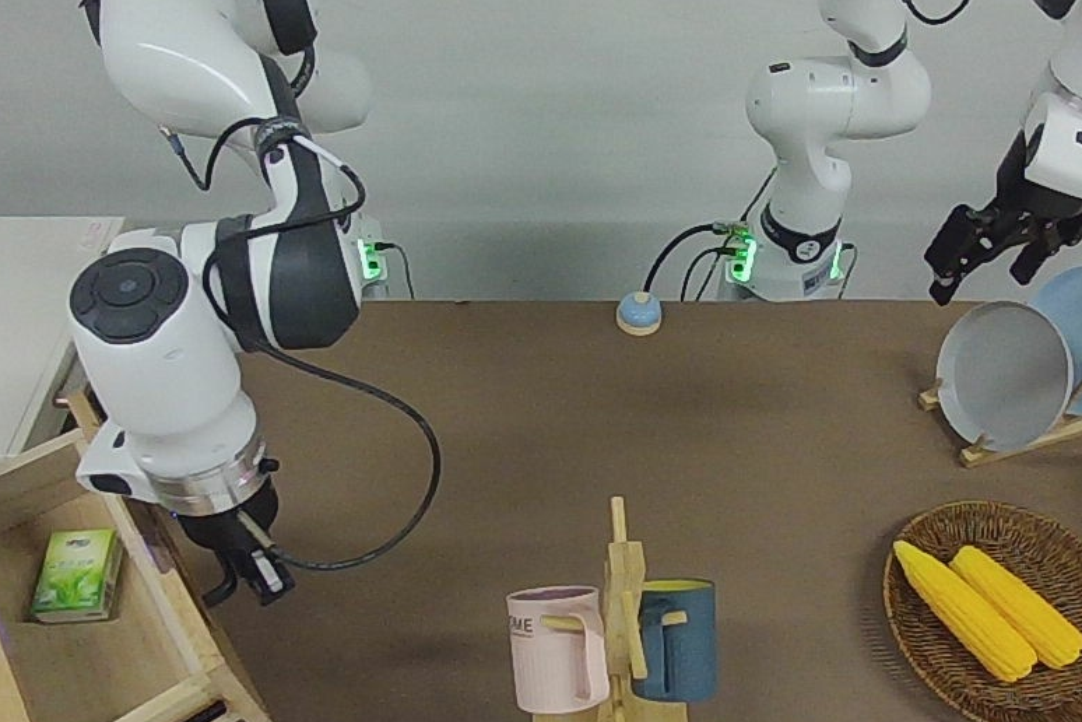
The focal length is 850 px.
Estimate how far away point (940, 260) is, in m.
0.740
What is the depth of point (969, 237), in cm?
70.4
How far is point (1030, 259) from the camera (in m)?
0.788
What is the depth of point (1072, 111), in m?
0.612
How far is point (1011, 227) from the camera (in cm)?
71.6
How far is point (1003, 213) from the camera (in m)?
0.703
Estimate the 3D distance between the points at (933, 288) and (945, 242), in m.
0.060
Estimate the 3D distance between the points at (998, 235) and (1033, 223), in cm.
3.3
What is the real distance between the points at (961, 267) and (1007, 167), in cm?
8.8
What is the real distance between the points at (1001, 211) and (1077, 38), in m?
0.138
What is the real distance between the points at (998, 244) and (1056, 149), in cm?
12.7
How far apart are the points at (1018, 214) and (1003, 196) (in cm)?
2.2
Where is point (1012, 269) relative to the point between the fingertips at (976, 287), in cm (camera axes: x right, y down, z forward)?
3.9, -1.9, 1.0
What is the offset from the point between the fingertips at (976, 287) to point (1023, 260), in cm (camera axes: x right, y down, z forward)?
4.2, -2.4, -0.5
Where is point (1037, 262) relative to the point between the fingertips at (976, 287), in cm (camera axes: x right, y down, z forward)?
4.7, -1.9, -1.9
